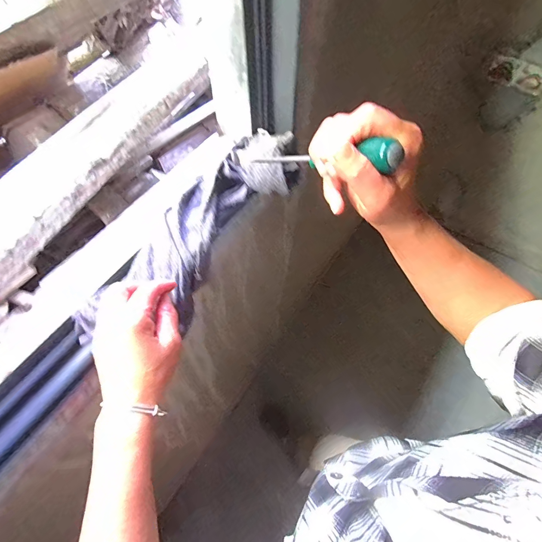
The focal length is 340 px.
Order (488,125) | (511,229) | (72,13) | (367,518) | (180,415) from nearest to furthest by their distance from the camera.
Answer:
1. (367,518)
2. (72,13)
3. (180,415)
4. (488,125)
5. (511,229)

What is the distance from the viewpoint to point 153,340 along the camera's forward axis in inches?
12.21

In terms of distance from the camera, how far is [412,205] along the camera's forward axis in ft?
1.002

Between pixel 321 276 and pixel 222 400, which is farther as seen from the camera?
pixel 321 276

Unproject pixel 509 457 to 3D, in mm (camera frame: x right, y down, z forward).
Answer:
(169, 132, 238)

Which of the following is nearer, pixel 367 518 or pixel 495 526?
pixel 495 526

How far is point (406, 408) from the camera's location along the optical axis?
1.314 meters

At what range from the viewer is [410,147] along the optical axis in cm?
26.8

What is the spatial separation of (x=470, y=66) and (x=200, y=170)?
3.848 ft

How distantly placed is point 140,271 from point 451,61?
1408 mm

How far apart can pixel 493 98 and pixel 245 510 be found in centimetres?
171.4

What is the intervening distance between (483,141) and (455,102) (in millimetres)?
214

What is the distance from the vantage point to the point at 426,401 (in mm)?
1306

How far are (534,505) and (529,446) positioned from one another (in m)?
0.080

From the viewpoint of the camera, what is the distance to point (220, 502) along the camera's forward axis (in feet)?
3.627

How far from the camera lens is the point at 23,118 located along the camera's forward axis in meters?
0.489

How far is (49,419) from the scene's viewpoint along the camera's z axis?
1.224ft

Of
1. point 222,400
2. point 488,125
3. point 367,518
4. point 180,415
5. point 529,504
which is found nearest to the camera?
point 529,504

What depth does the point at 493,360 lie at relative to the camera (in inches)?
13.51

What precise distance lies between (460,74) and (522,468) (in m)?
1.452

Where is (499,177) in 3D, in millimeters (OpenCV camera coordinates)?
(1030, -422, 1516)

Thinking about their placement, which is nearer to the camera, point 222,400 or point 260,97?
point 260,97

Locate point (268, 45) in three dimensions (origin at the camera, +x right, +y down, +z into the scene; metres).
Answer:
(-0.004, -0.284, 0.423)
